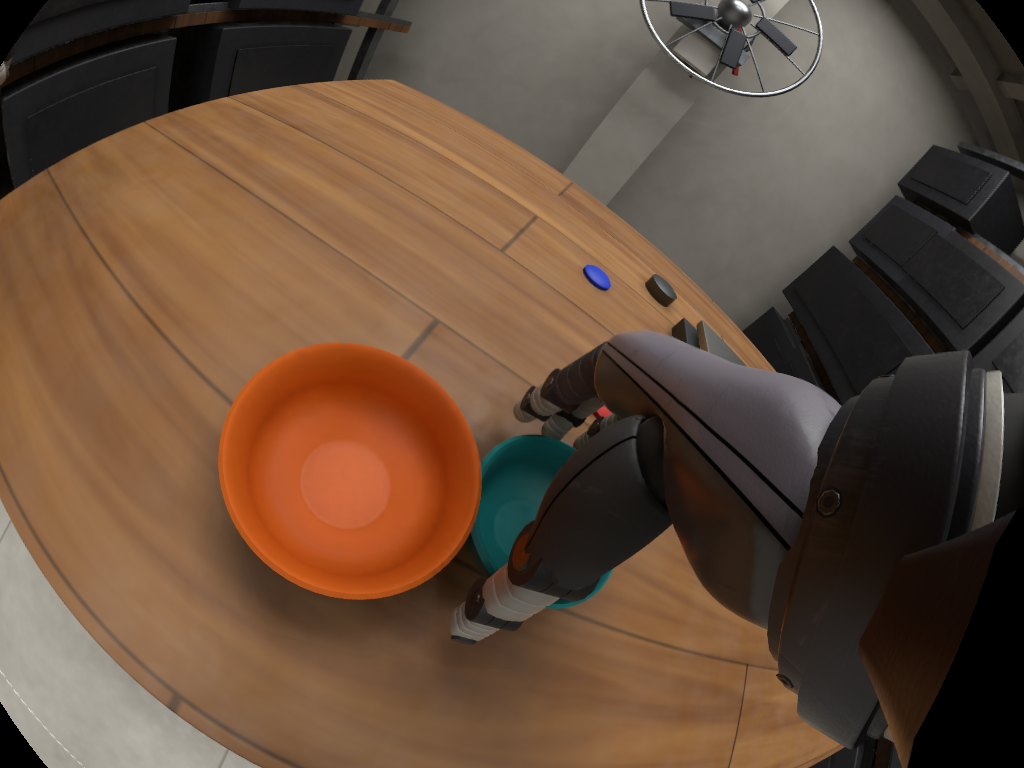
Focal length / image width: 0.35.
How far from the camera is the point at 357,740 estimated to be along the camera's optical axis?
8.9 cm

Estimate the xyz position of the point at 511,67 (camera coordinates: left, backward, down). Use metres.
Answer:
(0.003, -1.785, -2.122)

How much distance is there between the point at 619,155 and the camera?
5.571ft

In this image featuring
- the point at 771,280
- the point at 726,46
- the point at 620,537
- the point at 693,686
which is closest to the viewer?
the point at 620,537

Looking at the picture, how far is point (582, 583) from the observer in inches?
3.34

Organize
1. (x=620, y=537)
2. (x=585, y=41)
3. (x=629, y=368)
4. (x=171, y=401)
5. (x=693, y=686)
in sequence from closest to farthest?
(x=620, y=537), (x=629, y=368), (x=171, y=401), (x=693, y=686), (x=585, y=41)

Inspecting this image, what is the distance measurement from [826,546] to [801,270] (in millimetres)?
3006

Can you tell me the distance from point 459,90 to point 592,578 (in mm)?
2889

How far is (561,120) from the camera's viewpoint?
77.49 inches

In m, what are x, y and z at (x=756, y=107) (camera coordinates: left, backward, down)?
(-1.539, -1.440, -1.741)

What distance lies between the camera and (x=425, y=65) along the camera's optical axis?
6.169ft

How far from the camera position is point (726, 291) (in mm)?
2360

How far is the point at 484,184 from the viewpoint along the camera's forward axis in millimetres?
403

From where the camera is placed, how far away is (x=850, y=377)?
1.128 metres

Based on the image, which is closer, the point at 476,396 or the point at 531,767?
the point at 531,767

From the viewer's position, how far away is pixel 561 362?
11.16 inches

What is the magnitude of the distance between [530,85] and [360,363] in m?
2.616

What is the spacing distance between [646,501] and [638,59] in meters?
2.620

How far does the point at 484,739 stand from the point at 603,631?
3.68 inches

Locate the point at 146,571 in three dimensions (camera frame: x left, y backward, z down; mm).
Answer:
(151, -80, 78)

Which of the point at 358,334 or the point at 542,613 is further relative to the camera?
the point at 358,334

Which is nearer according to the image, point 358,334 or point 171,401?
point 171,401

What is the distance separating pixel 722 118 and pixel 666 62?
24.81 inches
